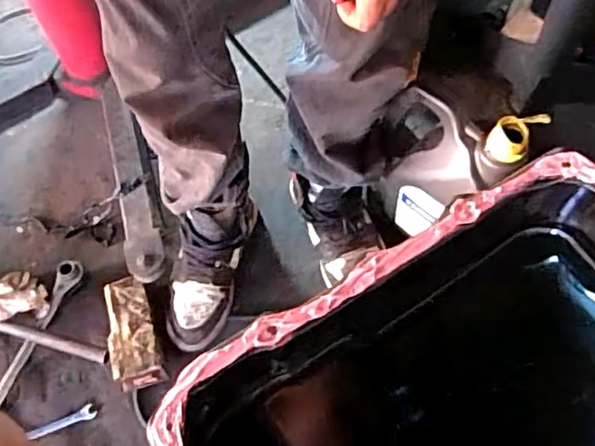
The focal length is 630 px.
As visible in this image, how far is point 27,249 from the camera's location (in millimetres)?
1059

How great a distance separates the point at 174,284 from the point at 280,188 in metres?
0.272

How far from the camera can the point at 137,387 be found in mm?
920

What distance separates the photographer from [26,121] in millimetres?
1202

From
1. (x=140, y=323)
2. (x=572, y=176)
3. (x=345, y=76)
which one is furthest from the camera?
(x=140, y=323)

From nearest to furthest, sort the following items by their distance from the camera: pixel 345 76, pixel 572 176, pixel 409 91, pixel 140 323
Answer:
1. pixel 572 176
2. pixel 345 76
3. pixel 409 91
4. pixel 140 323

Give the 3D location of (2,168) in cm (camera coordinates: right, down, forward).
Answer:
(-54.6, -10.0, 113.6)

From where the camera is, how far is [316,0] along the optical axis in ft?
2.003

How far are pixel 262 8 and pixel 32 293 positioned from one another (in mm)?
729

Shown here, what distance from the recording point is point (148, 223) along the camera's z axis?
1001 millimetres

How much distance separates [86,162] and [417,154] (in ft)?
2.082

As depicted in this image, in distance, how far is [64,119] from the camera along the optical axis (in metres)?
1.196

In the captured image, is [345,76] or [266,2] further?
[266,2]

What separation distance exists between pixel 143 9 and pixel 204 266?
47.3cm

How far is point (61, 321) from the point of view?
0.983m

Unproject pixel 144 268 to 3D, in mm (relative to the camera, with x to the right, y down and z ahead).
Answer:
(-233, 69, 943)

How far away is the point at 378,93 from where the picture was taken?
71.7 cm

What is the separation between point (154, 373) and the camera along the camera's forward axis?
89.1 cm

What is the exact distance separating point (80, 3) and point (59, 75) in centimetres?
20.8

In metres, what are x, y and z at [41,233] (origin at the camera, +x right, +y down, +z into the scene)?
(-0.447, 0.018, 1.080)

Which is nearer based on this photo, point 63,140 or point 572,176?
point 572,176

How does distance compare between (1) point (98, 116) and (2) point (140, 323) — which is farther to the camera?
(1) point (98, 116)

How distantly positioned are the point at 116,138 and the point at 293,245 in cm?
36.8
